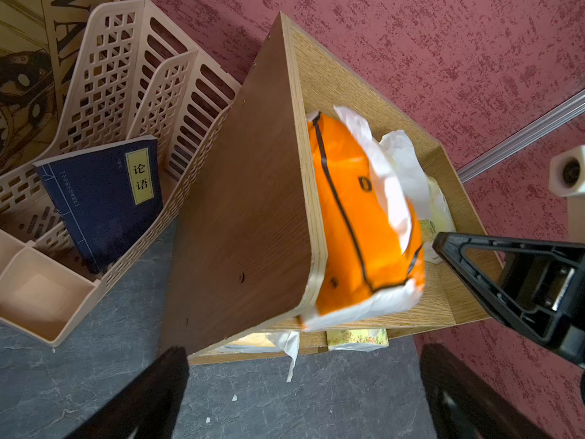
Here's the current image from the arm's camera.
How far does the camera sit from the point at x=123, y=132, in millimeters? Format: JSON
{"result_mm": 485}

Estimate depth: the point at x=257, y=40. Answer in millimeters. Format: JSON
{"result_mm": 445}

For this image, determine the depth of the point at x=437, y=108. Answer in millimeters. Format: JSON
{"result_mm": 588}

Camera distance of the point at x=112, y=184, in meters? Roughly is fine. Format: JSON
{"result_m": 0.35}

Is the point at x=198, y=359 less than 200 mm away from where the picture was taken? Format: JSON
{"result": false}

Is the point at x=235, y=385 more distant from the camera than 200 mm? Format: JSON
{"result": true}

